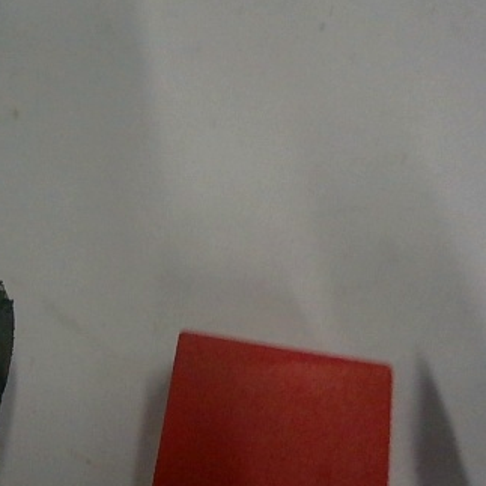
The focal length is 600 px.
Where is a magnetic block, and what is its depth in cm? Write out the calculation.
Position in the image: (268, 431)
Opposite edges: (162, 426), (389, 437)
Size in pixels = √((389 − 162)² + (437 − 426)²) = 227 px
Physical size ≈ 3.2 cm
Depth = focal length × physical size ÷ size in pixels = 600 × 3.2 ÷ 227 = 8.5 cm
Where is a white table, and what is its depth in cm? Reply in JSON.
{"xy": [197, 24], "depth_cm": 15.8}
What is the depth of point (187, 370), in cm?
8.7
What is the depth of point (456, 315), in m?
0.125
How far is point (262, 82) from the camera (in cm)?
15.1
